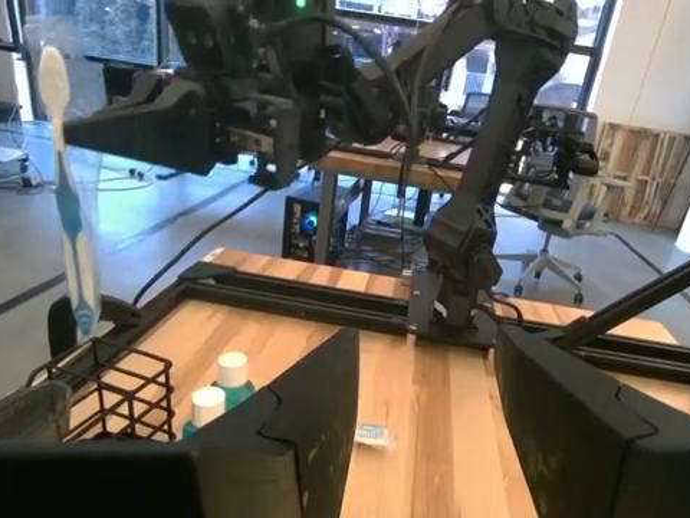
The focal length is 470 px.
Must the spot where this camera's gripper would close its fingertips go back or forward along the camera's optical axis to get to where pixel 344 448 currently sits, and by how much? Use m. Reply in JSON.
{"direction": "back", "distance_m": 0.024}

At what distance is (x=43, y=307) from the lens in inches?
86.31

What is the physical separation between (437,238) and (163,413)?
0.349m

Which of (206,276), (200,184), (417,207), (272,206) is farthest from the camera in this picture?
(200,184)

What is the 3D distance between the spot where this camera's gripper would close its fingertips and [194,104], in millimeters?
256

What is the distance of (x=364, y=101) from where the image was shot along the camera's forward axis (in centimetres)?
39.6

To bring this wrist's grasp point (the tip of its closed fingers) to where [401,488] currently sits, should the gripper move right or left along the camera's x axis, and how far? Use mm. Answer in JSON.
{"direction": "right", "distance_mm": 27}

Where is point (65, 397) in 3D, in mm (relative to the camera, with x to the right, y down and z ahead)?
(-188, 94, 331)

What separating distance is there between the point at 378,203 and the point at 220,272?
111.87 inches

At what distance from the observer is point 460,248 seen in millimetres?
546

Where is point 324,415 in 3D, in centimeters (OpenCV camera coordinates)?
(-0.3, 2.3, 6.8)

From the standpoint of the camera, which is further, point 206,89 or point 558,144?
point 558,144

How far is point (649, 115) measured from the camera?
432.4 cm

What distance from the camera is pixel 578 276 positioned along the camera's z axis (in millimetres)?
3117

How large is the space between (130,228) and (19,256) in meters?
0.662

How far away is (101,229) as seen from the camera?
3.100 m

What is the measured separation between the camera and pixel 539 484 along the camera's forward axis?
0.079m

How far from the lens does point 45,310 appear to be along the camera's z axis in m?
2.168

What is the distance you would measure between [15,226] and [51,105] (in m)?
3.302

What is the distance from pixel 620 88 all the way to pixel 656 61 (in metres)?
0.375

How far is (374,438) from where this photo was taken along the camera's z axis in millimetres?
424

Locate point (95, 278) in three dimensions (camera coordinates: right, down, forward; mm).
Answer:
(-162, 13, 318)

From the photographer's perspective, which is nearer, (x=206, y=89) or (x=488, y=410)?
(x=206, y=89)

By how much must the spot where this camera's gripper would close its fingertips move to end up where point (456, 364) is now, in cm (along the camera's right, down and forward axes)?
(11.7, 11.0, 45.3)

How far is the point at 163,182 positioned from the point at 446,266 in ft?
13.382

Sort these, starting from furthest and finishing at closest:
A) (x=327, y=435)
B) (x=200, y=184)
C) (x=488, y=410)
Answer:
(x=200, y=184), (x=488, y=410), (x=327, y=435)

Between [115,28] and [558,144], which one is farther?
[115,28]
